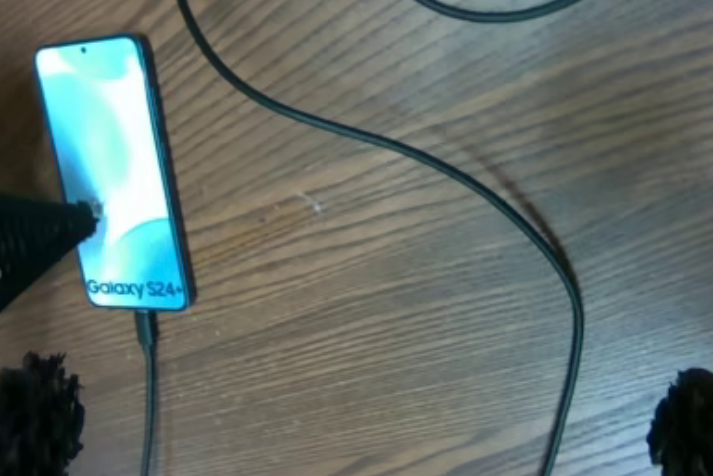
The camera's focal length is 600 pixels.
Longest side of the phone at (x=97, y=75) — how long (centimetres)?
15.7 cm

